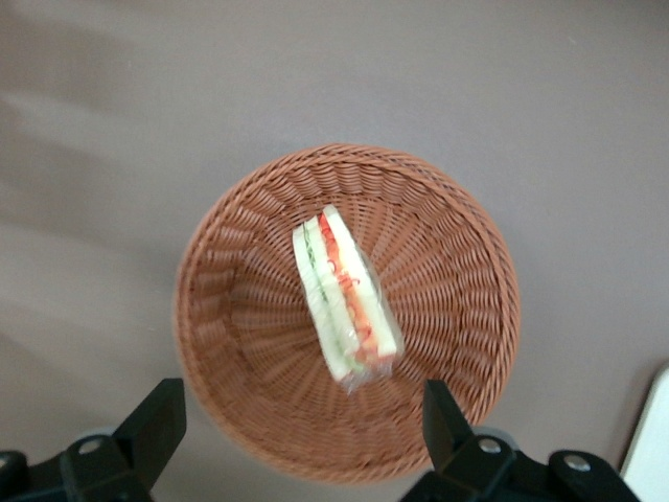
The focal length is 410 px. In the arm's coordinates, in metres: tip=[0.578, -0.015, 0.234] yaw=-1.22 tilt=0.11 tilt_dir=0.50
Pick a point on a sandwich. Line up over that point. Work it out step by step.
Sandwich: at (345, 292)
Going straight down, the gripper lands at: (322, 319)
Gap right in the picture ~ 0.016 m
Gap up in the picture ~ 0.019 m
Picture right, in the arm's axes = (cos(yaw), sin(yaw)) = (cos(-1.22), sin(-1.22)) = (0.344, -0.939)
Picture up, in the arm's axes = (-sin(yaw), cos(yaw)) = (0.939, 0.344)
Move = gap right * picture right + gap up * picture up = 0.016 * (0.344, -0.939) + 0.019 * (0.939, 0.344) = (0.023, -0.008) m
New position = tip + move = (0.578, -0.015) + (0.023, -0.008) = (0.601, -0.023) m
Length of the move = sqrt(0.023**2 + (-0.008)**2) = 0.024 m
Lined up before the move (within 0.02 m)? 0.024 >= 0.02, so no
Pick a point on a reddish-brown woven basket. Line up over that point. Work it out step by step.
Reddish-brown woven basket: at (234, 314)
Going straight down, the gripper lands at: (322, 319)
Gap right in the picture ~ -0.089 m
Gap up in the picture ~ -0.014 m
Picture right, in the arm's axes = (cos(yaw), sin(yaw)) = (cos(-1.22), sin(-1.22)) = (0.344, -0.939)
Picture up, in the arm's axes = (-sin(yaw), cos(yaw)) = (0.939, 0.344)
Move = gap right * picture right + gap up * picture up = -0.089 * (0.344, -0.939) + (-0.014) * (0.939, 0.344) = (-0.044, 0.079) m
New position = tip + move = (0.578, -0.015) + (-0.044, 0.079) = (0.534, 0.064) m
Length of the move = sqrt((-0.044)**2 + 0.079**2) = 0.090 m
Lined up before the move (within 0.02 m)? 0.090 >= 0.02, so no
